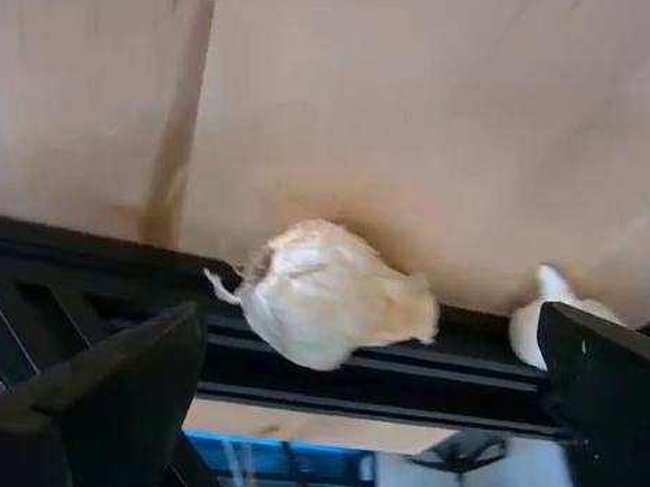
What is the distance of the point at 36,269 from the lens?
0.439 ft

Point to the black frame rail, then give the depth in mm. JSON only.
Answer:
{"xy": [50, 256], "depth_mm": 138}

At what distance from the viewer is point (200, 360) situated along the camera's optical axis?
0.104 m

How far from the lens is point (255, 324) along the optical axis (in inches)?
5.00

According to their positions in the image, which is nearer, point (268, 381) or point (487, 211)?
point (487, 211)

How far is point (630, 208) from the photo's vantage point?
0.134 meters

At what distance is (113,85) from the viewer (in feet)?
0.340

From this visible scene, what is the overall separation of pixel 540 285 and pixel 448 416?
0.077 m

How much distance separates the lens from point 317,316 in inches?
4.86

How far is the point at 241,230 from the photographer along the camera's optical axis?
0.466 ft

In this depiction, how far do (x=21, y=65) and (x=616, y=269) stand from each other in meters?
0.184

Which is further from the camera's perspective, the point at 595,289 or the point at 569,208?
the point at 595,289

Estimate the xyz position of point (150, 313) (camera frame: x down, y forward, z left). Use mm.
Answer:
(22, 143, 54)

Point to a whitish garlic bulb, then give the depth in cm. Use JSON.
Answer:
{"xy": [330, 295], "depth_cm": 12.4}

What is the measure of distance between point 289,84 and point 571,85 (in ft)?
0.210

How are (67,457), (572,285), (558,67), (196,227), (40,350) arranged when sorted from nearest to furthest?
(67,457)
(558,67)
(40,350)
(196,227)
(572,285)

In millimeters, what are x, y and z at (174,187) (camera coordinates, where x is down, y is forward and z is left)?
(-16, 128, 42)

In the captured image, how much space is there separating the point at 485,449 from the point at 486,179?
11.069ft

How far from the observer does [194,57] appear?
0.099 m
